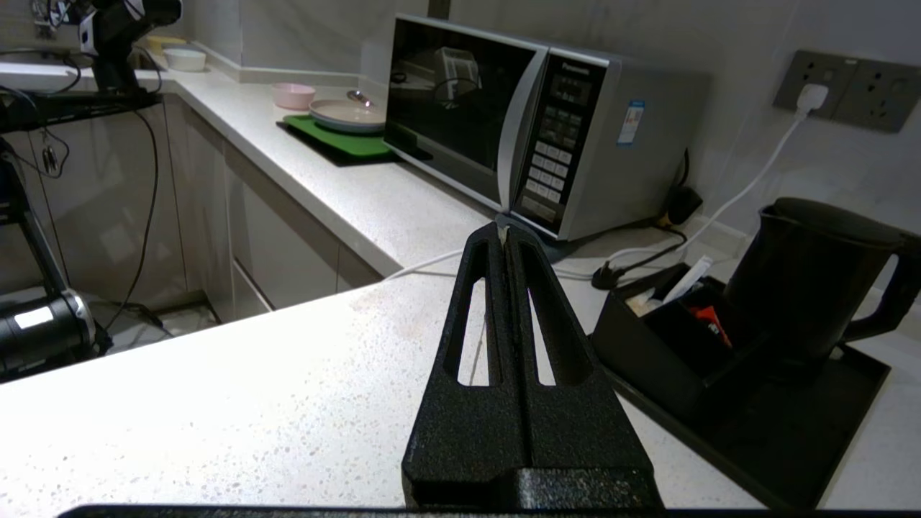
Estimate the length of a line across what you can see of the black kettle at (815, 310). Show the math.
True size ≈ 17.7 cm
Edge pixels: (796, 366), (849, 212)
Apparent size = √((849 - 796)² + (366 - 212)²) = 163 px
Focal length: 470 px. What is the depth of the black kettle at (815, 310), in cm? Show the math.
Depth = focal length · true size / apparent size = 470 · 17.7 / 163 = 51.0 cm
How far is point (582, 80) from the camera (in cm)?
61.4
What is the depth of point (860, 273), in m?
0.479
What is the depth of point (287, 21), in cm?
136.7
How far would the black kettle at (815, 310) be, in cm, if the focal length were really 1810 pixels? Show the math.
Depth = focal length · true size / apparent size = 1810 · 17.7 / 163 = 196.5 cm
